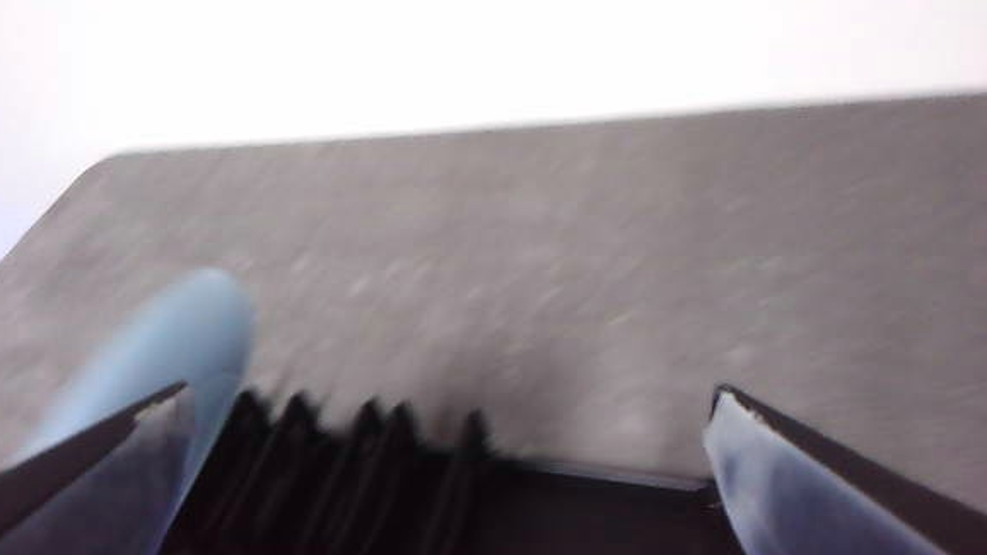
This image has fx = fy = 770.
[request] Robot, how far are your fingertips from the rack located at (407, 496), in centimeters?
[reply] 39.9 cm.
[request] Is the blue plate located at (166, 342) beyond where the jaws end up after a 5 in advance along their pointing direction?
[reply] Yep.
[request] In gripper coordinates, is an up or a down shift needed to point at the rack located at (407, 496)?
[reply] Down.
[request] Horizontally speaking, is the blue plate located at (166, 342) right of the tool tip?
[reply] Nope.
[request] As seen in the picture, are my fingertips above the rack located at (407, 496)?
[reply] Yep.
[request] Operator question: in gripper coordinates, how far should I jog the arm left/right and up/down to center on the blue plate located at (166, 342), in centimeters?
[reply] 16.0 cm left, 13.0 cm down.
